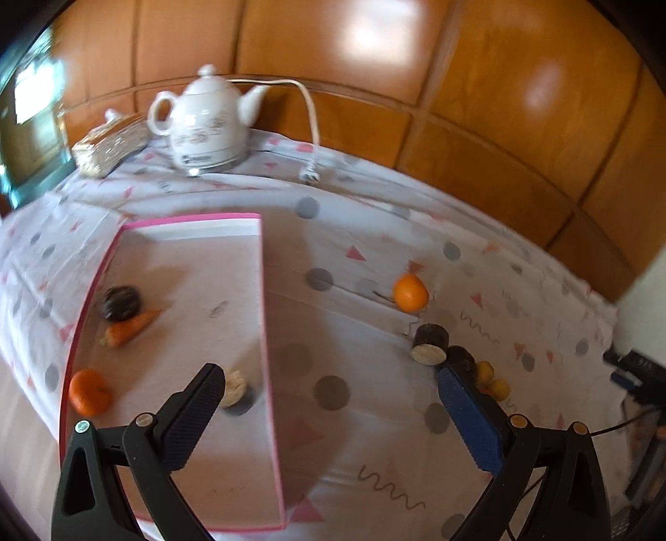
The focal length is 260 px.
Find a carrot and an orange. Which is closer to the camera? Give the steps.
Carrot: at (119, 333), depth ≈ 16.6 cm
Orange: at (410, 294), depth ≈ 25.5 cm
Comparison: 16.6 < 25.5
Answer: carrot
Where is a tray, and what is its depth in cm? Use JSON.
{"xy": [192, 267], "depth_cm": 24.6}
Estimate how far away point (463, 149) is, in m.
0.36
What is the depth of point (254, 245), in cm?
27.9
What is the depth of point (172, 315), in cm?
20.9
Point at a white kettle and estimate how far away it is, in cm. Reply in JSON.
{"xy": [209, 121], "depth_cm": 30.6}
